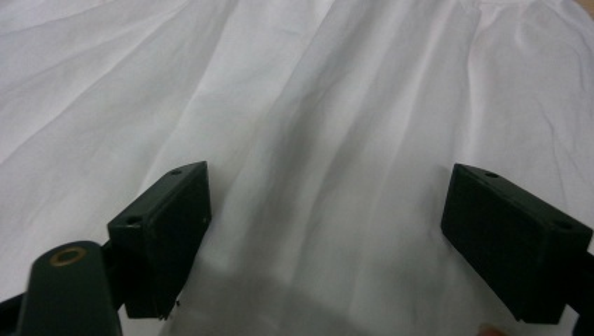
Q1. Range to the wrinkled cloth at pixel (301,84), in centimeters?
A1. 15.2 cm

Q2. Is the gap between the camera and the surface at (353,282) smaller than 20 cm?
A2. Yes

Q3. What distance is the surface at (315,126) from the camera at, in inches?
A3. 5.7 in

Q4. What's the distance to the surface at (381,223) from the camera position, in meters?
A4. 0.127 m

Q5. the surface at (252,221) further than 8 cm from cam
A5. Yes

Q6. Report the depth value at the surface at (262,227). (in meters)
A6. 0.105 m

